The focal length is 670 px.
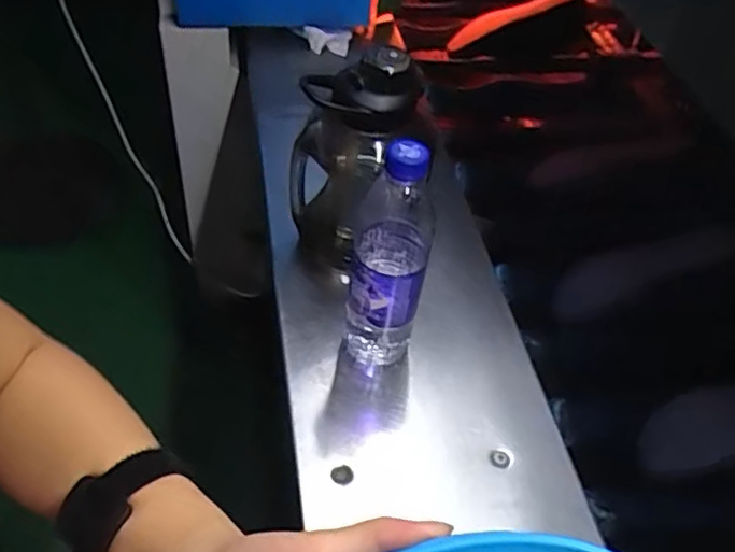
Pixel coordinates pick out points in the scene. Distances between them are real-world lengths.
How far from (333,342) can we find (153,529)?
364 millimetres

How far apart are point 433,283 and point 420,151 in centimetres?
25.8

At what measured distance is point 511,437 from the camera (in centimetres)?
59.4

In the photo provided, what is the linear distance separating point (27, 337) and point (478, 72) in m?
0.989

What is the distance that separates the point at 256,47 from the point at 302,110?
26.8 cm

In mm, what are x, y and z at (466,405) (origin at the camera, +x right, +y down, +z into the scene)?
(91, 119, 617)

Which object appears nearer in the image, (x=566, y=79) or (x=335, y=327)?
(x=335, y=327)

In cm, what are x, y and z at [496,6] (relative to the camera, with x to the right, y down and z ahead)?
(22.0, -45.9, 116.0)

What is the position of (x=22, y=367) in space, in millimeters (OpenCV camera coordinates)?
(-184, 49, 350)

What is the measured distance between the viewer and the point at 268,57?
105.3 cm

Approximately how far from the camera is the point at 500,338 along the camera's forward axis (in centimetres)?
68.3

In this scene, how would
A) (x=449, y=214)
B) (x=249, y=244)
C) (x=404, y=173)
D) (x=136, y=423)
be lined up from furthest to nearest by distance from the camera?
(x=249, y=244) → (x=449, y=214) → (x=404, y=173) → (x=136, y=423)

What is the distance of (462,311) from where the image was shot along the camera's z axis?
703 millimetres

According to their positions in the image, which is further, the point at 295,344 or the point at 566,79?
the point at 566,79

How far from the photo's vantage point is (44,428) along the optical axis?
13.41 inches

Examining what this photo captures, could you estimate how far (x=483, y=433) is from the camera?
596 millimetres

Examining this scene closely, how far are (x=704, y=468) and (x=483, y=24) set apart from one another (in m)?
0.792

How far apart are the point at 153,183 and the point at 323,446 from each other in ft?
3.292

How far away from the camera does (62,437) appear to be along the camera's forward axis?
339 mm

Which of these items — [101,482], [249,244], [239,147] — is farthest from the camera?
[249,244]

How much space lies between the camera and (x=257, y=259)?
52.62 inches

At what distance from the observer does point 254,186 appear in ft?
4.004

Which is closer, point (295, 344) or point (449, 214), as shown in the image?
point (295, 344)
